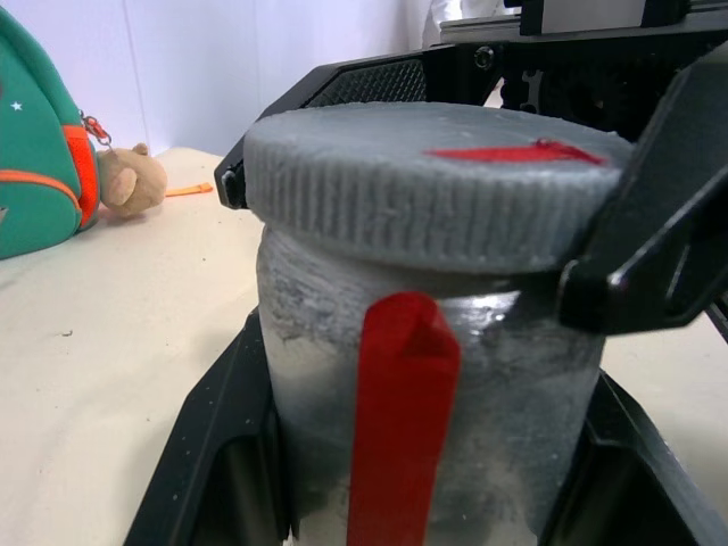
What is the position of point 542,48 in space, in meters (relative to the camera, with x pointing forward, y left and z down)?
(0.100, -0.040, -0.051)

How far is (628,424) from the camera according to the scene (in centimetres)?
6.0

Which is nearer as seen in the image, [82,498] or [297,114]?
[297,114]

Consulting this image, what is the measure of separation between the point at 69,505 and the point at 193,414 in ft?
0.70

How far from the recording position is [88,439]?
0.25m

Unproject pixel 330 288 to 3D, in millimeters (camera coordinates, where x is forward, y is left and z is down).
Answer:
(55, 4, 2)

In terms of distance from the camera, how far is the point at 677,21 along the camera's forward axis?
8.9cm

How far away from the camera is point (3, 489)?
8.59 inches

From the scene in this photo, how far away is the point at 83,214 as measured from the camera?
429 millimetres

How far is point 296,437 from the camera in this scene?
0.06 meters

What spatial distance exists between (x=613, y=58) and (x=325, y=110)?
0.06 meters

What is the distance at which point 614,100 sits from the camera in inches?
3.82

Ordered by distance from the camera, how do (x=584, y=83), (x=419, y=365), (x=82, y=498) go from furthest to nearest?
1. (x=82, y=498)
2. (x=584, y=83)
3. (x=419, y=365)

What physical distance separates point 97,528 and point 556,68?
0.840ft

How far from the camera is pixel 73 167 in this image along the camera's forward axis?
399 millimetres

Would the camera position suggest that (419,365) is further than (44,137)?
No

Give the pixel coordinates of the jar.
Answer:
(428,420)

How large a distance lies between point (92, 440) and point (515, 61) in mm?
274
